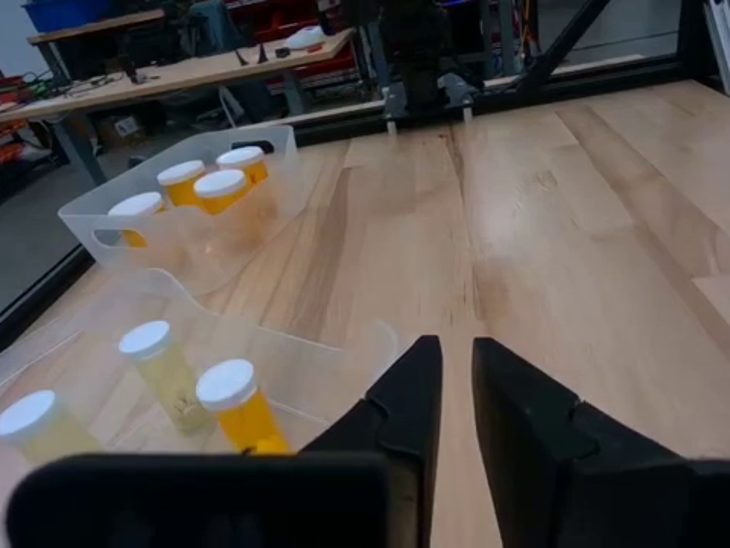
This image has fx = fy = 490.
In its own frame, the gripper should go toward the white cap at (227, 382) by 3.8 in left and 2.5 in down.
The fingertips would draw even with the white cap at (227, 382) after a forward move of 3.7 in.
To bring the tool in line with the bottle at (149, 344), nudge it left.
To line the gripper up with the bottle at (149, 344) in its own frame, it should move 6.0 in left and 2.5 in down.
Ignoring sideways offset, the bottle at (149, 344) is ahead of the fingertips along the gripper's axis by 5.2 in.
